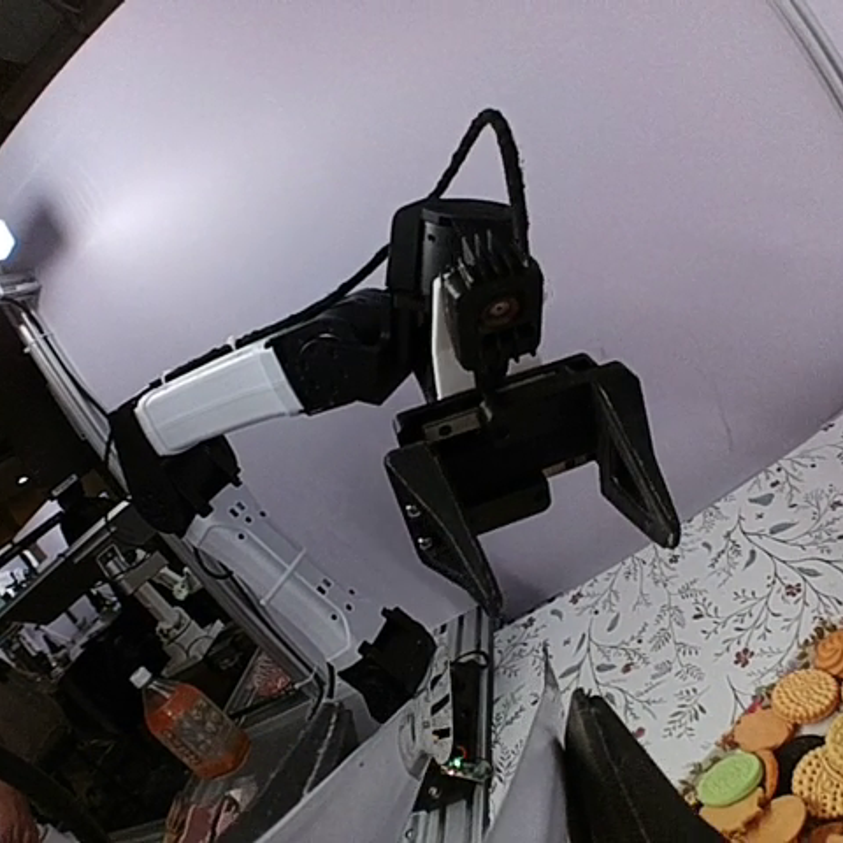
In this image, the green cookie sits on the gripper's right.
Viewed through the wrist-mounted camera, the green cookie is displaced vertically from the gripper's boresight by 24.4 cm down.
Along the tool axis, the green cookie sits beyond the tool tip by 11.2 cm.
